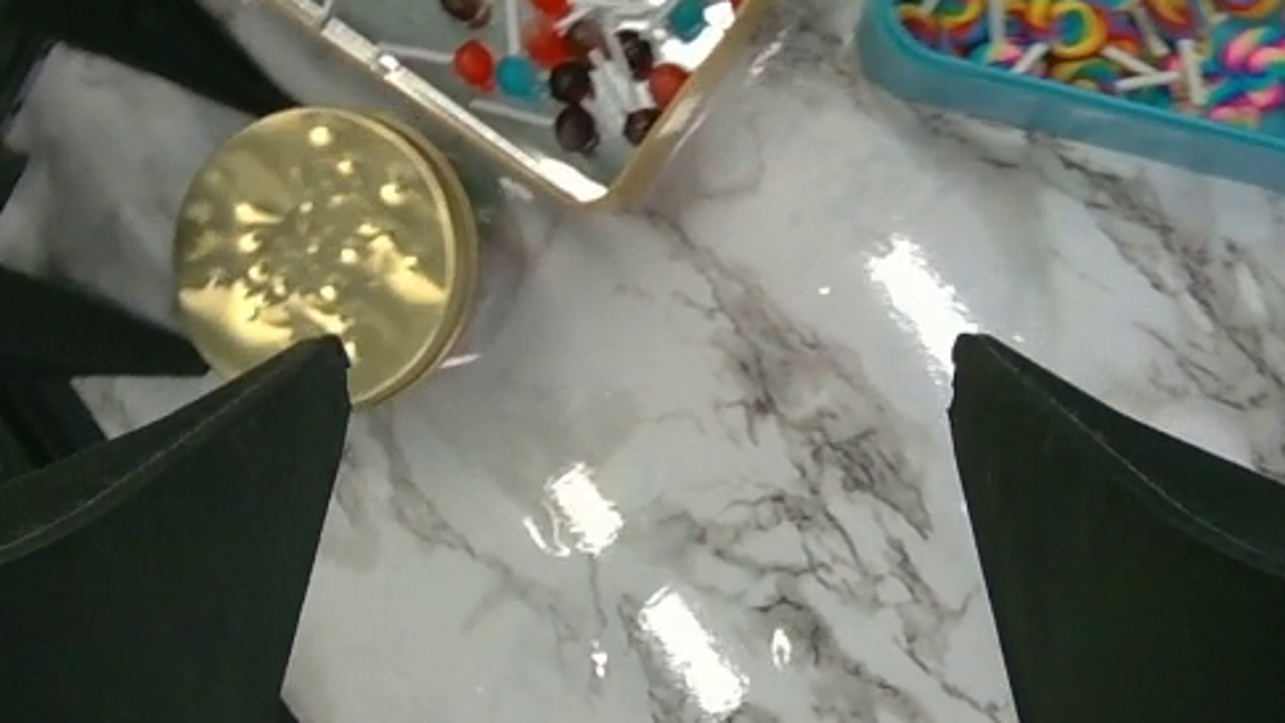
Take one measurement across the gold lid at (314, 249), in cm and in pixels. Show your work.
True span ≈ 8.3 cm
Edge pixels: (179, 220), (474, 283)
Apparent span = √((474 - 179)² + (283 - 220)²) = 302 px
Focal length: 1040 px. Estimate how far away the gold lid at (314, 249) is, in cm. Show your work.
Depth = focal length · true span / apparent span = 1040 · 8.3 / 302 = 28.6 cm
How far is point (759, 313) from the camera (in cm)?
33.7
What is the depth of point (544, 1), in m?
0.331
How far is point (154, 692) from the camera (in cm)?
9.5
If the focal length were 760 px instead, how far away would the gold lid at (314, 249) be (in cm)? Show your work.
Depth = focal length · true span / apparent span = 760 · 8.3 / 302 = 20.9 cm
